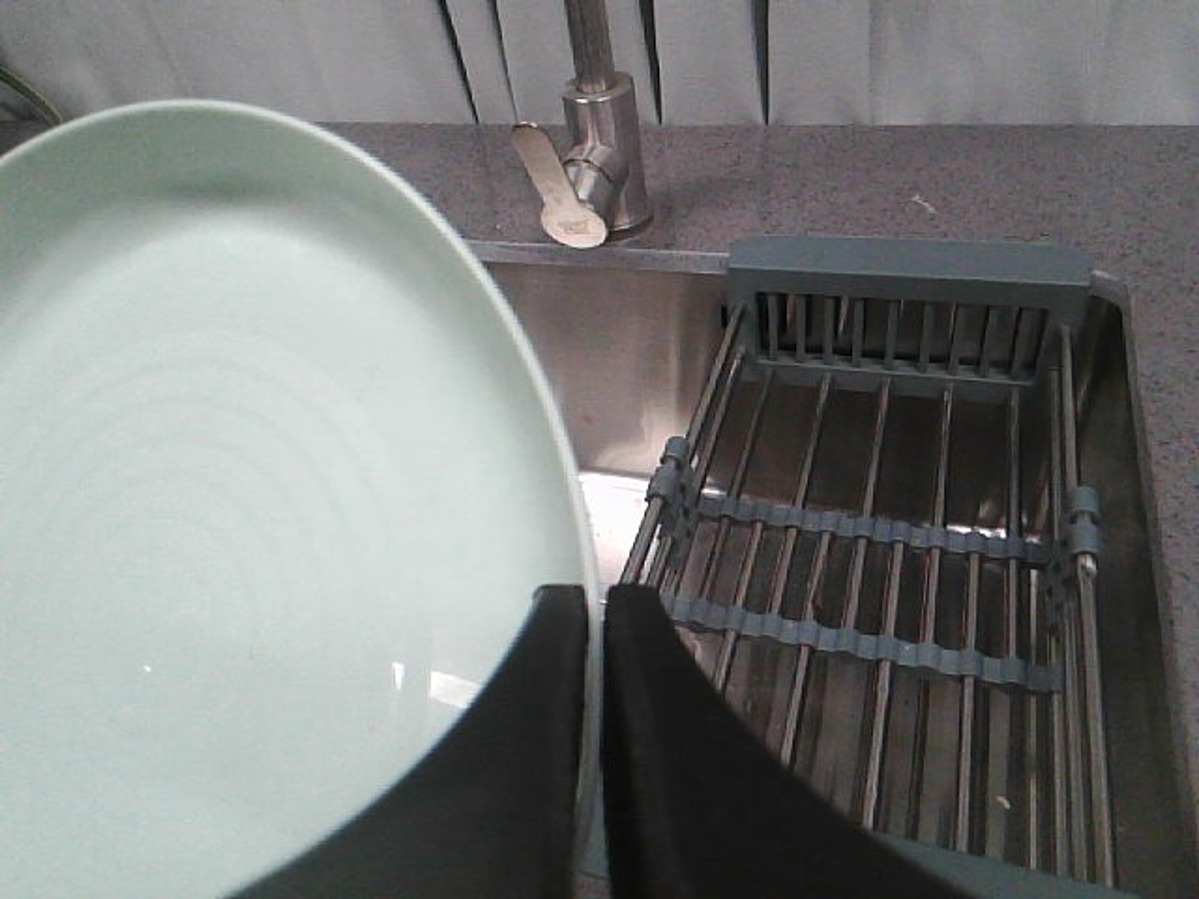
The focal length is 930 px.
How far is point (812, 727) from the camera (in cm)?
42.5
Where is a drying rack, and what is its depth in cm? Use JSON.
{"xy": [872, 570], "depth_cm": 47.2}
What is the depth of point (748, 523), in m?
0.497
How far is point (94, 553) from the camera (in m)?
0.176
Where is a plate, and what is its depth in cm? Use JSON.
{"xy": [289, 486], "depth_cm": 16.8}
